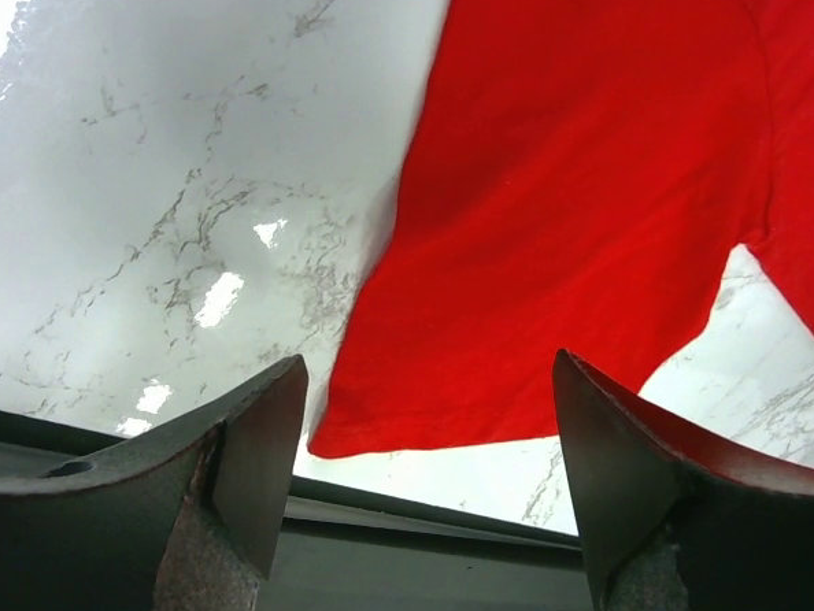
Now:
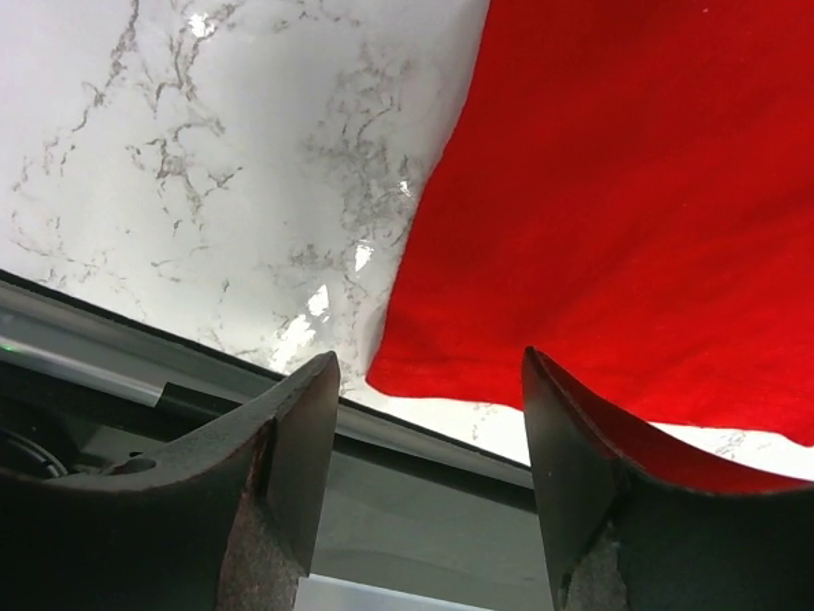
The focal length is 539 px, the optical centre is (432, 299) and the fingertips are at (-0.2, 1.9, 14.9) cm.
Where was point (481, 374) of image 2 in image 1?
[397, 426]
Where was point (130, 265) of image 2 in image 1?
[123, 383]
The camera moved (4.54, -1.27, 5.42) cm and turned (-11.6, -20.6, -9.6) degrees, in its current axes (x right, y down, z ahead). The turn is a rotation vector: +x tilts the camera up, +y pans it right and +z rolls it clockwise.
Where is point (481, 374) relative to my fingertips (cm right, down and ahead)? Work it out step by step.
Same point in image 1: (397, 426)
Lens distortion: small
Without the rotation = (397, 426) rotated by (11.6, 20.6, 9.6) degrees = (581, 325)
Parallax in x = 581 - 481 = 100 px
Pixels from centre = 581 - 432 = 149 px
Depth = (focal length * move right - pixels from centre * move ahead) / parallax = (539 * 4.54 - 149 * 5.42) / 100 = (2447.06 - 807.58) / 100 = 1639.48 / 100 = 16.4 cm
Right of the camera = (x - centre x) * depth / focal length = (481 - 432) * 16.4 / 539 = 1.5 cm
Down from the camera = (y - centre y) * depth / focal length = (374 - 299) * 16.4 / 539 = 2.3 cm
Offset = (right, down, depth) - fingertips = (1.5, 2.3, 16.4) - (-0.2, 1.9, 14.9) = (1.7, 0.4, 1.5) cm
Is that point where the fingertips would close? maybe
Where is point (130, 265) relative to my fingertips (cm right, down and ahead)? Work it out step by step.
Same point in image 1: (123, 383)
Lens distortion: small
Without the rotation = (123, 383) rotated by (11.6, 20.6, 9.6) degrees = (345, 238)
Parallax in x = 345 - 130 = 215 px
Pixels from centre = 345 - 432 = -87 px
Depth = (focal length * move right - pixels from centre * move ahead) / parallax = (539 * 4.54 - (-87) * 5.42) / 215 = (2447.06 - (-471.54)) / 215 = 2918.6 / 215 = 13.6 cm
Right of the camera = (x - centre x) * depth / focal length = (130 - 432) * 13.6 / 539 = -7.6 cm
Down from the camera = (y - centre y) * depth / focal length = (265 - 299) * 13.6 / 539 = -0.9 cm
Offset = (right, down, depth) - fingertips = (-7.6, -0.9, 13.6) - (-0.2, 1.9, 14.9) = (-7.4, -2.8, -1.3) cm
Is that point where the fingertips would close? no
